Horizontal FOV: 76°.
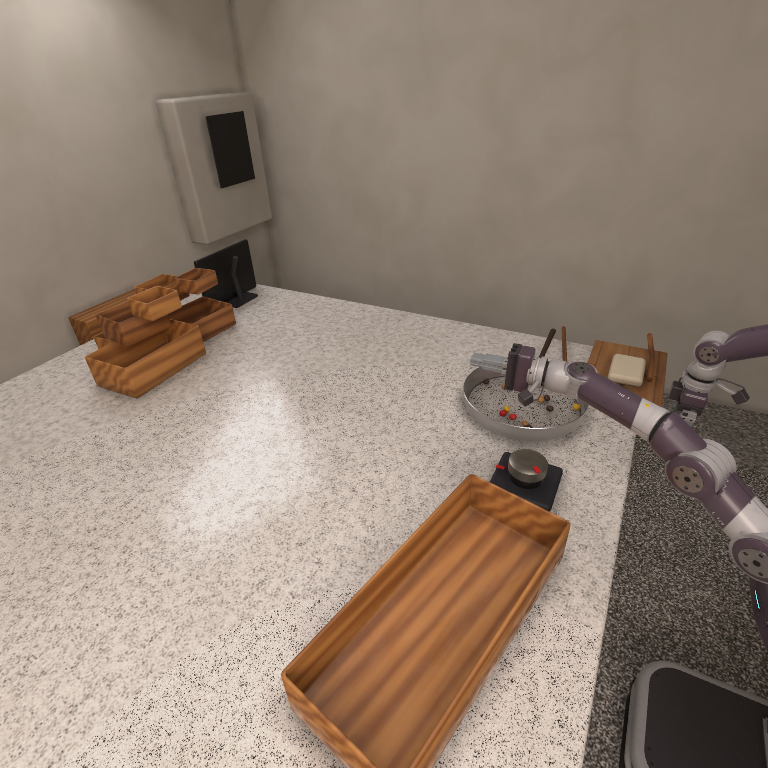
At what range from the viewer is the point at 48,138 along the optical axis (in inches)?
95.88

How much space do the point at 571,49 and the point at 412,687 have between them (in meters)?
2.875

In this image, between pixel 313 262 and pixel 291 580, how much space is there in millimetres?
3161

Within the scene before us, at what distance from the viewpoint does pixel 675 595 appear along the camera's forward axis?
77.39 inches

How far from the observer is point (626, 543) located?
2.182 meters

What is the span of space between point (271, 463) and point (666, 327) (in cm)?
255.7

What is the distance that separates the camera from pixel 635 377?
1668mm

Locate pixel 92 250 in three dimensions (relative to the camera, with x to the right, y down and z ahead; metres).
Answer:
(-1.639, -0.750, 2.756)

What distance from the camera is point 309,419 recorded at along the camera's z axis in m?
1.631

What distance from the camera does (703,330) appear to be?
111.58 inches

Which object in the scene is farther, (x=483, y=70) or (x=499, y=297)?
(x=499, y=297)

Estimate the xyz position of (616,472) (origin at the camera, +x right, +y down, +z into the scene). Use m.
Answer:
(0.649, 0.247, 1.369)

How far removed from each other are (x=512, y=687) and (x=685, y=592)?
1.466m

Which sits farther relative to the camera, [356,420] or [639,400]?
[356,420]

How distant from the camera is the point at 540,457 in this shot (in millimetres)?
1303

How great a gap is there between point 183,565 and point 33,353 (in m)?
2.079

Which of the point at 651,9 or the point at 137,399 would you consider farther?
the point at 651,9

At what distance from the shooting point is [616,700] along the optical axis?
1.657 m

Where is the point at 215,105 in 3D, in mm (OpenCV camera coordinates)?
(-1059, -1751, 3083)

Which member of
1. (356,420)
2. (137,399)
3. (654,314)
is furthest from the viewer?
(654,314)

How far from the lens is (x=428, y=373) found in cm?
184.0

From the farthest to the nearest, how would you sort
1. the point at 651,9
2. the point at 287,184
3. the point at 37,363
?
the point at 287,184, the point at 37,363, the point at 651,9

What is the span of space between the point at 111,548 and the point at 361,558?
0.627 meters
